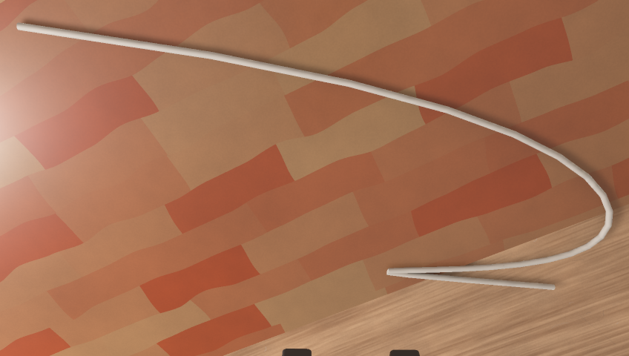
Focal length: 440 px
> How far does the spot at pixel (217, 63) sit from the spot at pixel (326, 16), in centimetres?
About 5.4 cm
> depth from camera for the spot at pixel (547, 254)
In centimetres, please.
About 25.5 cm
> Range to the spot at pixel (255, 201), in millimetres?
About 238 mm
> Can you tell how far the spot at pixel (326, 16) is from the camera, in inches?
About 7.7 in
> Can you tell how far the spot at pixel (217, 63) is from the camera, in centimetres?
About 20.5 cm
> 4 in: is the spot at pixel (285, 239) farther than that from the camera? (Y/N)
Y
